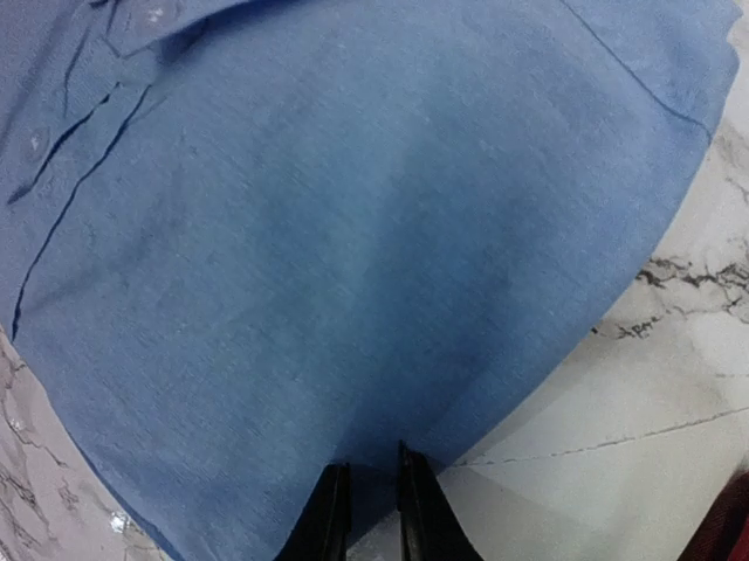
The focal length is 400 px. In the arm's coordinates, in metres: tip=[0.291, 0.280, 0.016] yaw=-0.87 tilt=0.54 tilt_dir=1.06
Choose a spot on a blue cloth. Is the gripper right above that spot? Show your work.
Blue cloth: pixel (310, 233)
Going straight down, the gripper lands at: (372, 474)
Error right in the image ~ -0.015 m
Error up in the image ~ 0.065 m
Image right, in the arm's axes = (cos(yaw), sin(yaw)) = (cos(-0.87), sin(-0.87)) = (0.645, -0.764)
Image up, in the arm's axes = (-sin(yaw), cos(yaw)) = (0.764, 0.645)
Move = error right * image right + error up * image up = -0.015 * (0.645, -0.764) + 0.065 * (0.764, 0.645) = (0.040, 0.053) m
Goal = tip + move = (0.291, 0.280) + (0.040, 0.053) = (0.331, 0.333) m
Length of the move = sqrt(0.040**2 + 0.053**2) = 0.066 m
Lined up (within 0.02 m)? 0.066 >= 0.02, so no
